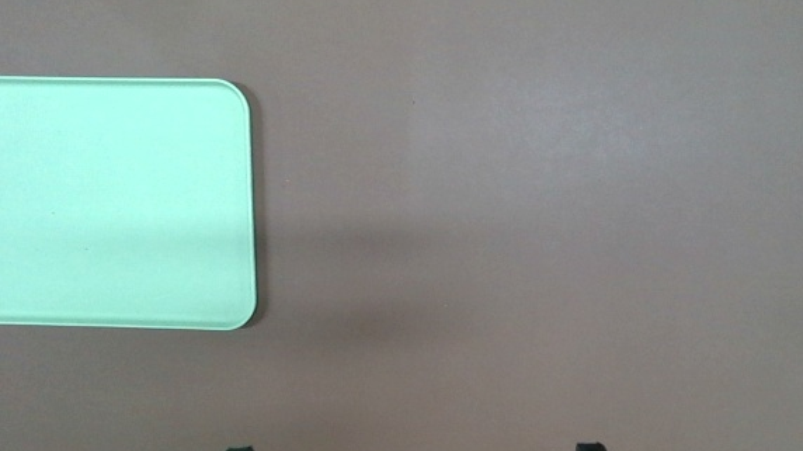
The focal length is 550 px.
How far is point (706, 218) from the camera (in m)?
0.564
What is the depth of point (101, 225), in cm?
58.3
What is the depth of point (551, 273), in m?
0.580
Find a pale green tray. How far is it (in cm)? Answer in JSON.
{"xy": [127, 174], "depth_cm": 57.4}
